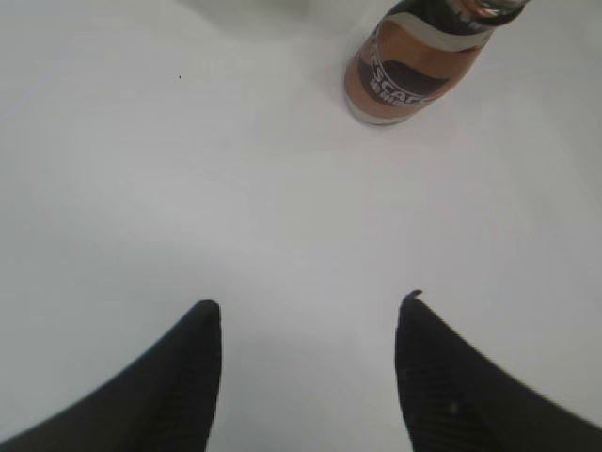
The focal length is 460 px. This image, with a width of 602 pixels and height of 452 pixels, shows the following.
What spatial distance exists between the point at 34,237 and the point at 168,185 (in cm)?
8.5

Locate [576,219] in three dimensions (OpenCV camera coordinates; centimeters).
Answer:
(21.5, 0.7, 36.6)

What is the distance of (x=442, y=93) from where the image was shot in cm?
27.2

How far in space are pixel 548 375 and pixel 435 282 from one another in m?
0.113

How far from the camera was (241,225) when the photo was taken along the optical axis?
0.311 meters

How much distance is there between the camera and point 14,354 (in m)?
0.277

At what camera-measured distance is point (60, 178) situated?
0.290m

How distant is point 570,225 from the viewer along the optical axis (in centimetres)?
36.5

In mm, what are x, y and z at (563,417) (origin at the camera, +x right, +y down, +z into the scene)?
(39, 31, 70)

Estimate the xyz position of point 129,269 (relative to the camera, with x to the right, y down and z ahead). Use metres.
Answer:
(-0.109, 0.037, 0.294)

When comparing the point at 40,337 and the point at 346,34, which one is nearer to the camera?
the point at 40,337

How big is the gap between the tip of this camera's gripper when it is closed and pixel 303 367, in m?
0.204

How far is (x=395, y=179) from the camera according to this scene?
0.338 meters

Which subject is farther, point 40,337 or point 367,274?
point 367,274

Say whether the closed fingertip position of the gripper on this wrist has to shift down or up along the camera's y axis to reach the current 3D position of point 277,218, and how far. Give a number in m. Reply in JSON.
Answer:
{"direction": "up", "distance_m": 0.026}

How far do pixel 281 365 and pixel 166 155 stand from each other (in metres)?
0.158

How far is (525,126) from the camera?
0.364 meters

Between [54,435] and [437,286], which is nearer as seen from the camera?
[54,435]

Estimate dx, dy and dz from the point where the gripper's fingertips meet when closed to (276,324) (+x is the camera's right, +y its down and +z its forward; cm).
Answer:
(-1.9, 4.4, 18.9)

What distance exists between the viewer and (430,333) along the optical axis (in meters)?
0.098

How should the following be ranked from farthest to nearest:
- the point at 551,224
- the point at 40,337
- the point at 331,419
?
1. the point at 551,224
2. the point at 331,419
3. the point at 40,337

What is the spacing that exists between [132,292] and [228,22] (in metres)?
0.192

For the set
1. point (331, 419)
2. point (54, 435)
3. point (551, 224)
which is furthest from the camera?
point (551, 224)

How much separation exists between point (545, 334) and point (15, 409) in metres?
0.360

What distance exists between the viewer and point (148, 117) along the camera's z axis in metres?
0.305

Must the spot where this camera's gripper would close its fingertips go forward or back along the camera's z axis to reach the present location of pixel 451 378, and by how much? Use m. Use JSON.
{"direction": "back", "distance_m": 0.038}

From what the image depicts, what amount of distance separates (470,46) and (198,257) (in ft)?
0.662
